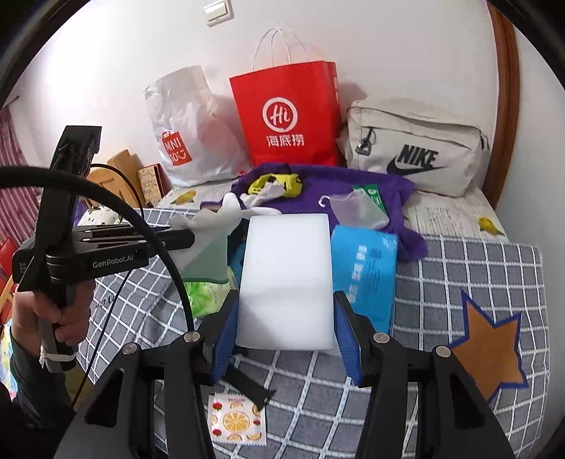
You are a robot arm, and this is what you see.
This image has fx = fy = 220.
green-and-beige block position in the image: can't see any green-and-beige block
white sponge block (x, y): (286,279)
